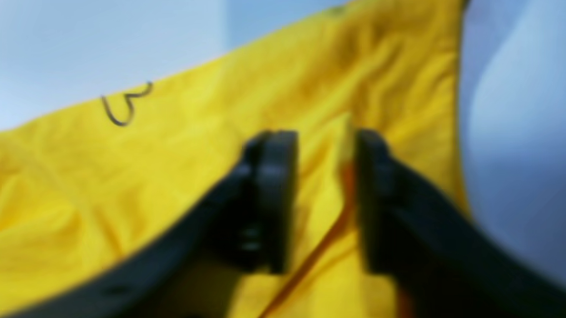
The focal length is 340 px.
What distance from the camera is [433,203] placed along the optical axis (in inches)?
2.96

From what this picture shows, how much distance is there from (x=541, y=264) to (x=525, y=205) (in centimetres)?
2.6

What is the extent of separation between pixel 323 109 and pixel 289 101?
0.066 feet

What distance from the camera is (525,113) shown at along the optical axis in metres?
0.15

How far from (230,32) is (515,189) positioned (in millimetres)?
193

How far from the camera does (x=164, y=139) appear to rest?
0.22 metres

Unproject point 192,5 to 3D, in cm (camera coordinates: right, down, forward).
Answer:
(-6.3, -10.8, 25.6)

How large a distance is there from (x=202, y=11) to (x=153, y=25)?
0.144ft

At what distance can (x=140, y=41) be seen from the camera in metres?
0.27

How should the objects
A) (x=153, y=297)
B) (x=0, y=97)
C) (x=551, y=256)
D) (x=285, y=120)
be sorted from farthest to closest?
(x=0, y=97) > (x=285, y=120) > (x=551, y=256) > (x=153, y=297)

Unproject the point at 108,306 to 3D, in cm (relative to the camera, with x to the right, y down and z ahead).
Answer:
(-2.7, 2.3, 5.6)

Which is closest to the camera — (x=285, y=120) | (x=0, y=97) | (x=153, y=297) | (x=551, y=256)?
(x=153, y=297)

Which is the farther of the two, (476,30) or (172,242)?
(476,30)

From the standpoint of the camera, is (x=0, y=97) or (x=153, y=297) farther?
(x=0, y=97)

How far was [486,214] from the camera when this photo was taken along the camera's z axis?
14.7 centimetres

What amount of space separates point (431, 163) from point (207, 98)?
131 mm

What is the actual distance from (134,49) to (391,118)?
0.21 metres

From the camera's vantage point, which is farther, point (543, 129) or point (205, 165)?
point (205, 165)

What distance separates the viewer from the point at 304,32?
18.4cm

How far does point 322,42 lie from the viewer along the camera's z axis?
176 millimetres

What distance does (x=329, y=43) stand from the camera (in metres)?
0.17

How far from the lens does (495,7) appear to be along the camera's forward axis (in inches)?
6.36

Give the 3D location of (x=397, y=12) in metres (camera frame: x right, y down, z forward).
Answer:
(0.056, -0.072, 0.165)
